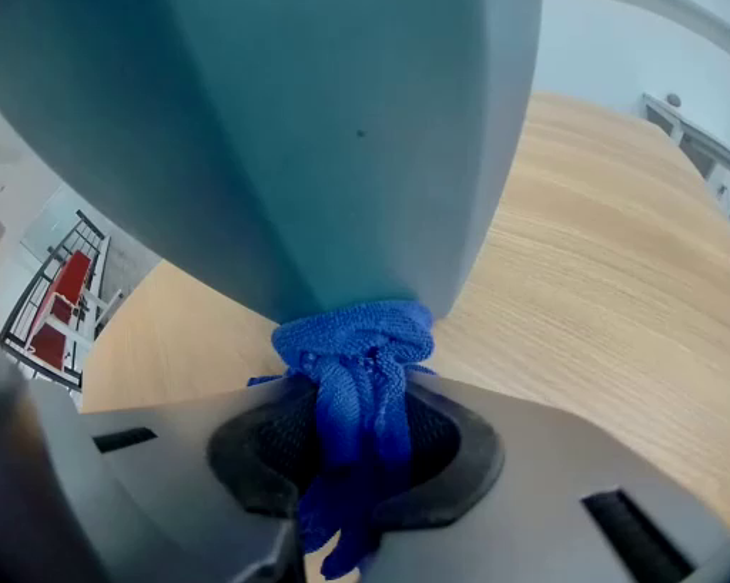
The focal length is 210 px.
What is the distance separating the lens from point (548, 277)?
0.442ft

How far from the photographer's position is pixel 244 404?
68 mm

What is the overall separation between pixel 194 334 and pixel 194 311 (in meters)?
0.03

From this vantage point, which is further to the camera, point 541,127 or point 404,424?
point 541,127

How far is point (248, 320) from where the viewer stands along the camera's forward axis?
0.19m

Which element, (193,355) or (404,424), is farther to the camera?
(193,355)

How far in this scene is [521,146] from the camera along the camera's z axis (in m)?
0.22

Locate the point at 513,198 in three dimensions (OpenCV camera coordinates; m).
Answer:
(0.145, -0.086, 0.173)

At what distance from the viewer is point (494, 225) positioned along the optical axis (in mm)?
161

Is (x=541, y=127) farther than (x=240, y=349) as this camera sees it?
Yes

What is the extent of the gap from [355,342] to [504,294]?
111mm

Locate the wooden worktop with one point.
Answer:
[605, 288]

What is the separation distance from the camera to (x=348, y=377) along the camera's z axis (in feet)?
0.29

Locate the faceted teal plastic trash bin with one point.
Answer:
[335,103]

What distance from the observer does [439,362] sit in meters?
0.13

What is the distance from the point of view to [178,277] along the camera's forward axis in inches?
9.97

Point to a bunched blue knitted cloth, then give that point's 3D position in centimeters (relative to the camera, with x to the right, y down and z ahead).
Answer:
(355,357), at (-0.4, 2.8, 9.3)

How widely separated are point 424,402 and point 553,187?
25.3 centimetres

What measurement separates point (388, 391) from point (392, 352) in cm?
1.7

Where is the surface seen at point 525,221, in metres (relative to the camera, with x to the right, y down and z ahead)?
(0.141, -0.057, 0.158)
